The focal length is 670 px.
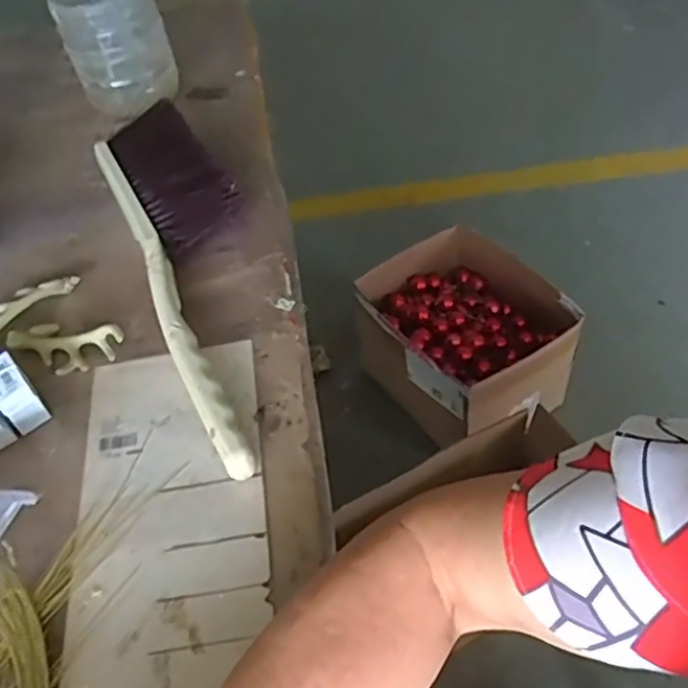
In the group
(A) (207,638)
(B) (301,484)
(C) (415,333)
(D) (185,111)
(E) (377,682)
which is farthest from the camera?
(C) (415,333)

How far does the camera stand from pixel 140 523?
1.307 feet

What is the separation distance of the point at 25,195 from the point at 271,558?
1.549 feet

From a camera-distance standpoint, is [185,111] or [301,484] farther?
[185,111]

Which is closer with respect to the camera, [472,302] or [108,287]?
[108,287]

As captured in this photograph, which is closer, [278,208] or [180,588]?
[180,588]

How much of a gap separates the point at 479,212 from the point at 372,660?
1450 mm

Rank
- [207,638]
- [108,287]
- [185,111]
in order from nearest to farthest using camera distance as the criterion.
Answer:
1. [207,638]
2. [108,287]
3. [185,111]

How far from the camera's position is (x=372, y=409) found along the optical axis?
4.246 ft

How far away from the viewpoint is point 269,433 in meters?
0.43

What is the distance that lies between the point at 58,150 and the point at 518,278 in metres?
0.82

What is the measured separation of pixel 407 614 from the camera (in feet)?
1.01

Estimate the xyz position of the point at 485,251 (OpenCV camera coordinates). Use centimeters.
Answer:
(26.9, -17.6, 126.6)

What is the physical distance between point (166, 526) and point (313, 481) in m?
0.09

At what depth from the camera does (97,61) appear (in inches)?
26.27

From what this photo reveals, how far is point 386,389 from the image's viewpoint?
1315 millimetres

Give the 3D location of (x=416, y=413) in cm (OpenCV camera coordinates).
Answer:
(13.8, 13.2, 126.3)

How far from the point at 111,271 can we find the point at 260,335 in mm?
155

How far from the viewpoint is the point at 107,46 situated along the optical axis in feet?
2.16

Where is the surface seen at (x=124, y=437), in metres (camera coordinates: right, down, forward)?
(-0.145, 0.062, 0.443)

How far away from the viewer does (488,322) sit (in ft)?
3.98

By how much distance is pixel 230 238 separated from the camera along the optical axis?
0.56 meters

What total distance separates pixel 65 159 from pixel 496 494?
0.57 metres
